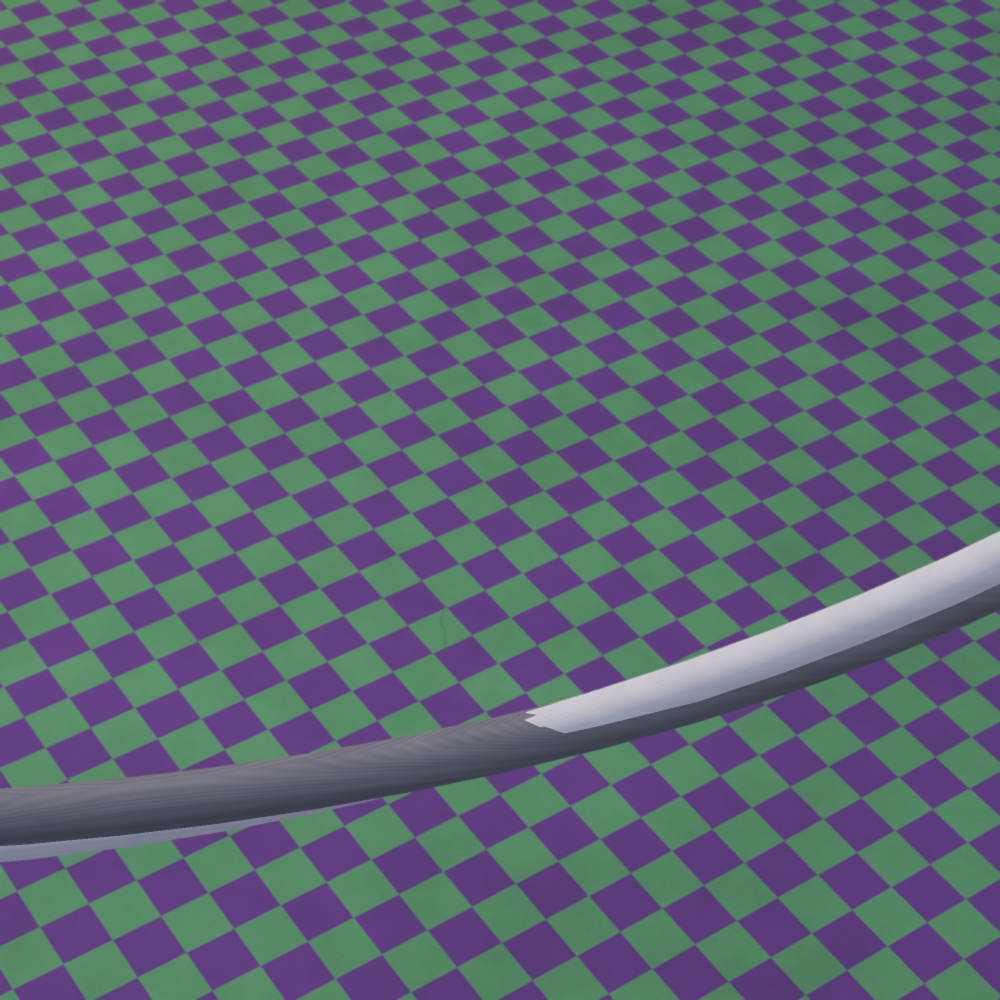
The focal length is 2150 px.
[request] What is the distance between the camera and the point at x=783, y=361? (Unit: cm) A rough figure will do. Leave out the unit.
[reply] 96
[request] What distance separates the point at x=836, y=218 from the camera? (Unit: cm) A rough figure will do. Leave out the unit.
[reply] 104
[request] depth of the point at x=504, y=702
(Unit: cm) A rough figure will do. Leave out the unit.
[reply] 80
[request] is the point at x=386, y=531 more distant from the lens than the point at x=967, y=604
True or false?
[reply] True
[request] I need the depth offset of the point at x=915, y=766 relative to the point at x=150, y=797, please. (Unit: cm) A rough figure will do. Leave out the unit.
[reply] 31
